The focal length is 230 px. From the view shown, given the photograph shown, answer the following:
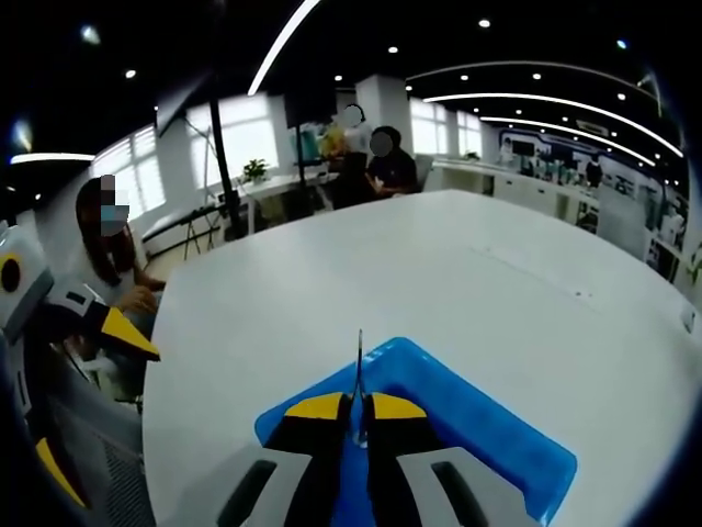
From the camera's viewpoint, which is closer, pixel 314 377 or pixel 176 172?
pixel 314 377

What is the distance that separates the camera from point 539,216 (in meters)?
0.62

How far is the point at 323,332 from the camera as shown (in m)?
0.26

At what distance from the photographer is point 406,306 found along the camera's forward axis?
28.2cm

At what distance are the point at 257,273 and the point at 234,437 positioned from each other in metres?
0.30

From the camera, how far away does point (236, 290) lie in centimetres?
35.2

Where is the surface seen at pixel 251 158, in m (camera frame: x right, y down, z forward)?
(-1.762, -2.130, 3.314)

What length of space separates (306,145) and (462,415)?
1.85 m

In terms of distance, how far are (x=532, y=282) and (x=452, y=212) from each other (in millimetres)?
405

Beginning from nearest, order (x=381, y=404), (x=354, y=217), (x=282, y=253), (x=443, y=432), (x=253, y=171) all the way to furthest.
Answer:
(x=381, y=404) → (x=443, y=432) → (x=282, y=253) → (x=354, y=217) → (x=253, y=171)

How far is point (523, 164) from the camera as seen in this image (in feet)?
11.69

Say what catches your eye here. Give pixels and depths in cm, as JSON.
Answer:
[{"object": "white table", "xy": [439, 275], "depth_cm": 33.8}, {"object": "blue rectangular plastic container", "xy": [494, 437], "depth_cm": 10.5}]

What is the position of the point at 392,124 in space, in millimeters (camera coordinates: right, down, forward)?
(658, -2734, 3319)

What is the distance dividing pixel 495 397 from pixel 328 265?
319 mm

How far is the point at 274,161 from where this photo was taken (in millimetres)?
3548

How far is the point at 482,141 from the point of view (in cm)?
470.8

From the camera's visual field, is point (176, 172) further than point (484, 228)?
Yes

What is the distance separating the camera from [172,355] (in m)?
0.23
